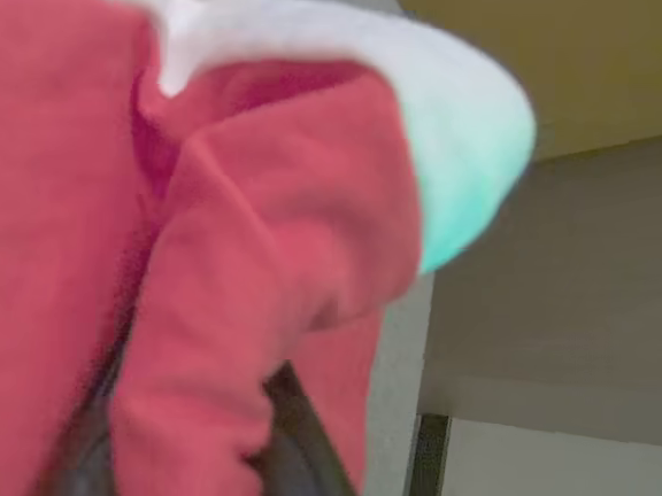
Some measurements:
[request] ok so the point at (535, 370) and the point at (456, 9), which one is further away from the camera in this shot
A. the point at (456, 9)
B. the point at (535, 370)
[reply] B.
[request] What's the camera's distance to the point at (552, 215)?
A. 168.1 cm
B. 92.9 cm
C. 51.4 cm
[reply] C.
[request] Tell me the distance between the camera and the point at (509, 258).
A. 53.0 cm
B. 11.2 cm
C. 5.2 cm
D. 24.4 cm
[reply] A.
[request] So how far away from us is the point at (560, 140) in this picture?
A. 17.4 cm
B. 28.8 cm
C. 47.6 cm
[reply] C.
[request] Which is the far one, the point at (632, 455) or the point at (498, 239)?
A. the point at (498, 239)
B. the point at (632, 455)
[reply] B.
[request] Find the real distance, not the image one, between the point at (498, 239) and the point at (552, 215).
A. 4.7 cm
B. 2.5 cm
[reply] A.
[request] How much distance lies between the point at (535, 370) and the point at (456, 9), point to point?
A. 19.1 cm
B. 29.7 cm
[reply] B.
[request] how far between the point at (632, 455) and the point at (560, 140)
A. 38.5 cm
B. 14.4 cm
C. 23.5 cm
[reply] A.
